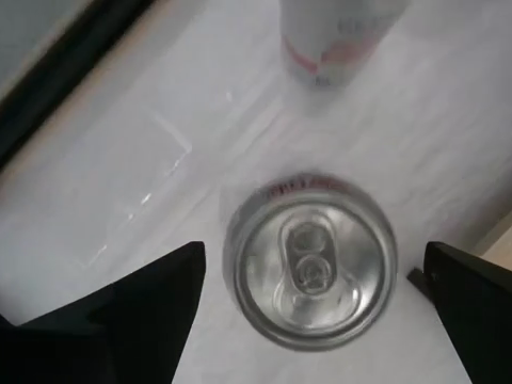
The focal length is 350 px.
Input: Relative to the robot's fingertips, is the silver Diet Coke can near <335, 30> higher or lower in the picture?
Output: higher
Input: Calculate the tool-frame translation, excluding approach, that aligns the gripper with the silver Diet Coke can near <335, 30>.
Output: right: 10 millimeters, then up: 70 millimeters
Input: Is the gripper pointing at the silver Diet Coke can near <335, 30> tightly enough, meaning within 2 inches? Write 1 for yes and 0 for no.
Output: 0
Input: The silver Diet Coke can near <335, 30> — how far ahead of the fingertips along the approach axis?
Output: 46 millimeters
